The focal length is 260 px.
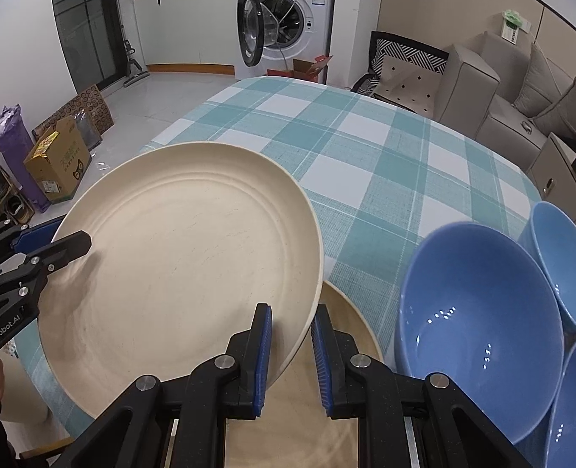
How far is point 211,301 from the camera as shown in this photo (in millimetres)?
145

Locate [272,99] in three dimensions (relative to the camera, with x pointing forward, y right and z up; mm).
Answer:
(445, -30, 254)

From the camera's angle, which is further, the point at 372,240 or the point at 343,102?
the point at 343,102

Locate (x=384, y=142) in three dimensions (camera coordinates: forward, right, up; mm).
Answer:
(370, 149, 144)

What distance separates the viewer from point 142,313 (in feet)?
0.457

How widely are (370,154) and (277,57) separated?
1.318 metres

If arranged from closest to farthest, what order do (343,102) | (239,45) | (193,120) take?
(193,120)
(343,102)
(239,45)

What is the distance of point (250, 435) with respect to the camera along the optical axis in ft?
0.486

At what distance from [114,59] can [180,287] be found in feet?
8.522

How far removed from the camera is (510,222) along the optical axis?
0.288m

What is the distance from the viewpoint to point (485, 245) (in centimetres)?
17.0

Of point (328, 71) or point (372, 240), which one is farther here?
point (328, 71)

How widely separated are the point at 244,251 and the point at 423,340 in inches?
6.43

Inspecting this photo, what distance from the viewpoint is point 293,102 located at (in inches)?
17.15

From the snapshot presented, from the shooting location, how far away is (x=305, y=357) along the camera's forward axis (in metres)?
0.184

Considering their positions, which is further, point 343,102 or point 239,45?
point 239,45

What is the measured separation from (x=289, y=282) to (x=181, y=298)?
6.8 cm

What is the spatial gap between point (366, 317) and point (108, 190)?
0.794 feet

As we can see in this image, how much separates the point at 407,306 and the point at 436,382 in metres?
0.088

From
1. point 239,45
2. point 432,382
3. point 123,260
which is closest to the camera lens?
point 432,382

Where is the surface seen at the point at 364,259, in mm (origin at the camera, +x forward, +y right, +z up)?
(248, 76, -25)

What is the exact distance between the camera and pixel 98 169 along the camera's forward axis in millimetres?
1046

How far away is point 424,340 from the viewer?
185 mm
